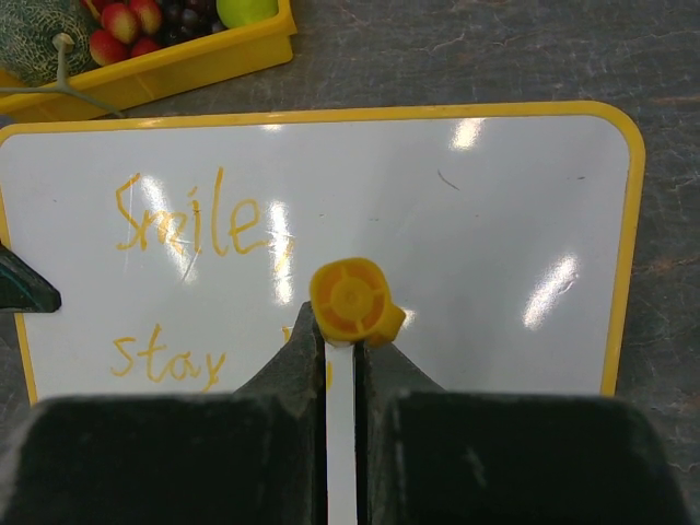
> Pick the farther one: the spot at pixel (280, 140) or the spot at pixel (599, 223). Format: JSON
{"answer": "spot at pixel (280, 140)"}
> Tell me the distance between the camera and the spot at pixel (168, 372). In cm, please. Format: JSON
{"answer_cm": 25.5}
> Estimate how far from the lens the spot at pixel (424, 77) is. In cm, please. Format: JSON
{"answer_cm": 45.4}
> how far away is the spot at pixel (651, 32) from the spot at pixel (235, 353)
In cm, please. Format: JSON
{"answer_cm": 49.7}
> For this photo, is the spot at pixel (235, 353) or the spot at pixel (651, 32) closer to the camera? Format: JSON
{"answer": "spot at pixel (235, 353)"}
